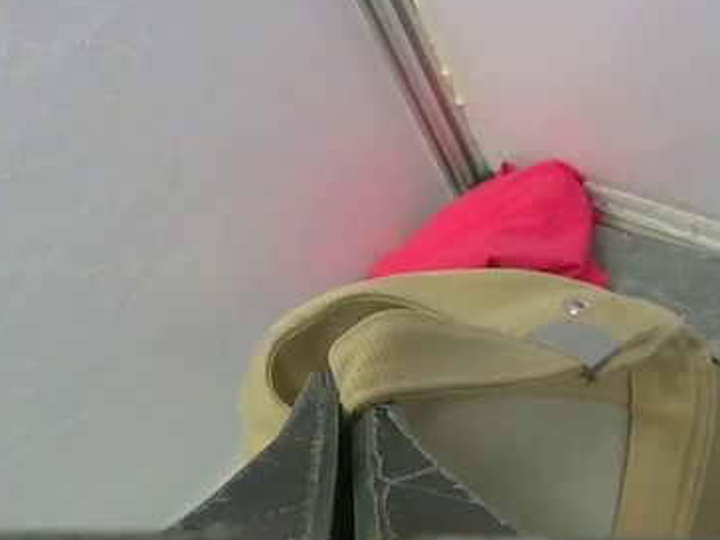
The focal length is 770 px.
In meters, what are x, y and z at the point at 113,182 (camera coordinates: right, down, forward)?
(-0.172, -0.060, 0.542)

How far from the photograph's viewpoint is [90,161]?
1.734ft

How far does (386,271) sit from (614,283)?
18.9 cm

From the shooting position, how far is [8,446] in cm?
54.3

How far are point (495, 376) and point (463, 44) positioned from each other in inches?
20.54

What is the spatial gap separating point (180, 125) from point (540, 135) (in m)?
0.288

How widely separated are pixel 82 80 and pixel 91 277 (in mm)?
136

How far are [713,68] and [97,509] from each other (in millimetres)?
536

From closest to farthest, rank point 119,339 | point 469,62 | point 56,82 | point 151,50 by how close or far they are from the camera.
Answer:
point 56,82 < point 151,50 < point 119,339 < point 469,62

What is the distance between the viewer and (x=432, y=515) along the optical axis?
0.080 meters

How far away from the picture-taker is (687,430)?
0.175 m

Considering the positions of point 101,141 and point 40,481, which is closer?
point 101,141

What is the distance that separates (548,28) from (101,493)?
0.482 meters

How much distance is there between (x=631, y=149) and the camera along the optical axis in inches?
22.22

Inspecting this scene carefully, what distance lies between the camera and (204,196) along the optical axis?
591mm

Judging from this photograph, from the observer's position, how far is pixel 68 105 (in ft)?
1.672

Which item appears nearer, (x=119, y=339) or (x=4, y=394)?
(x=4, y=394)

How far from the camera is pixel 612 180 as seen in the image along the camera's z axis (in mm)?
609

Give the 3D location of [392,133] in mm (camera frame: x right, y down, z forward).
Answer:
(29, -120, 690)

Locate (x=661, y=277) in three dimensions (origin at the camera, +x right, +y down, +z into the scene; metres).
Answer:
(0.215, 0.006, 0.550)

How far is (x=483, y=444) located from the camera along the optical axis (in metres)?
0.146

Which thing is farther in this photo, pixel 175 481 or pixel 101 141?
pixel 175 481

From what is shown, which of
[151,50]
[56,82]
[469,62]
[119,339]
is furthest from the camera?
[469,62]
